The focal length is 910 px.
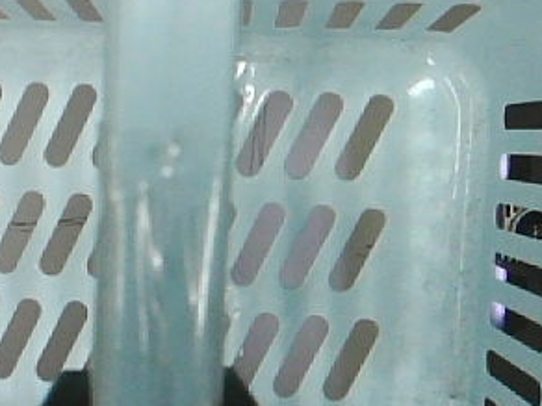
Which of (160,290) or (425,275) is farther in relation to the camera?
(425,275)

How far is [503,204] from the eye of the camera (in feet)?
1.02

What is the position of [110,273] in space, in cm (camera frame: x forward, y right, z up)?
(8.9, -1.6, -0.7)

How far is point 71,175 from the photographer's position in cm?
33.0

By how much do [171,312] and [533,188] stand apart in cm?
22.0

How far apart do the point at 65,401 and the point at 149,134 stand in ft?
0.12

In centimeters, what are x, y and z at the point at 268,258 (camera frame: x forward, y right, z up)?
(33.6, -0.1, -2.0)

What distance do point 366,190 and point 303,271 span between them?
3.7 centimetres

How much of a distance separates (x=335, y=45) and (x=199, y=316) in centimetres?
24.9

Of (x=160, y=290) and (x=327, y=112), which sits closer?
(x=160, y=290)

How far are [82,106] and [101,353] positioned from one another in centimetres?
24.8

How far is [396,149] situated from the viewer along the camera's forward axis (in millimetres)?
334

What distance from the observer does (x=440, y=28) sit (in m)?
0.31

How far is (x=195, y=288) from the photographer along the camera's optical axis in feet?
0.29

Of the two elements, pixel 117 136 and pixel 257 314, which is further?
pixel 257 314

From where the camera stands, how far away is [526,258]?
297 millimetres

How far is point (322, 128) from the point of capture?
1.095 ft

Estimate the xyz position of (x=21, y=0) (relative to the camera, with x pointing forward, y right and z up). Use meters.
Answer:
(0.291, -0.081, 0.066)

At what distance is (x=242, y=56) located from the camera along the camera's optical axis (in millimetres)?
317

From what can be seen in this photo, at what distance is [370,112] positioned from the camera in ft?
1.09

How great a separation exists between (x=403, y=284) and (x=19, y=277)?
0.458 ft
